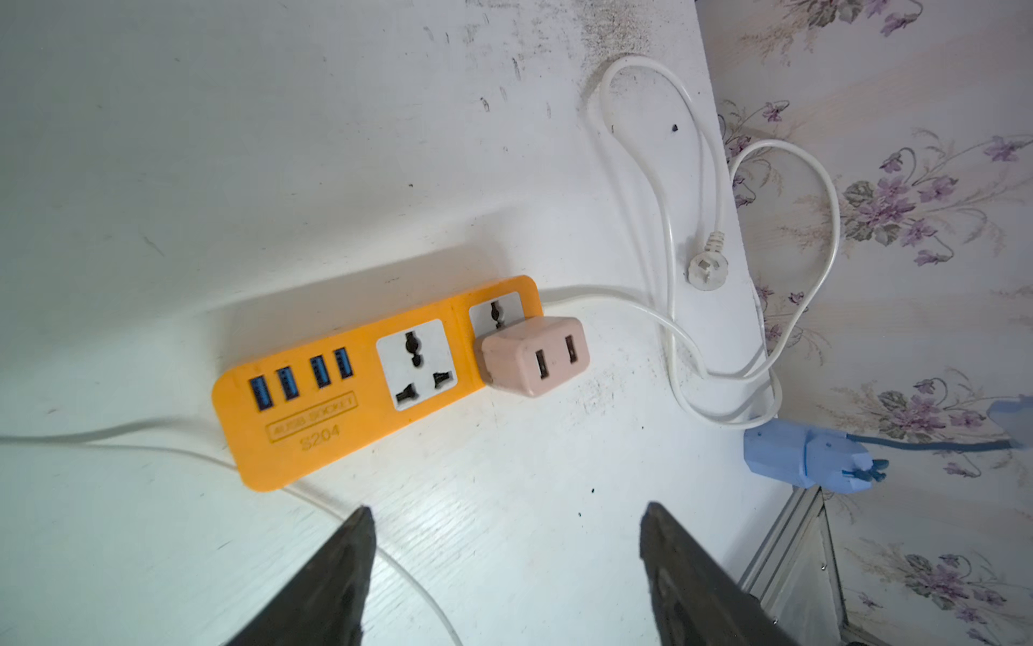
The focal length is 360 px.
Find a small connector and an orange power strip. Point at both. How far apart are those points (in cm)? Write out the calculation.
Small connector: at (536, 353), depth ≈ 16.2 cm
Orange power strip: at (317, 400), depth ≈ 15.4 cm
Difference across the image ≈ 9.5 cm
Depth difference = 16.2 - 15.4 = 0.8 cm
Distance = √(difference across the image² + depth difference²) = √(9.5² + 0.8²) = 9.5 cm
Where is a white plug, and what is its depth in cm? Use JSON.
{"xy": [708, 265], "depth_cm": 34.0}
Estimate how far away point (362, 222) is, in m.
0.194
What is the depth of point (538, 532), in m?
0.251
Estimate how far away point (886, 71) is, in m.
0.351
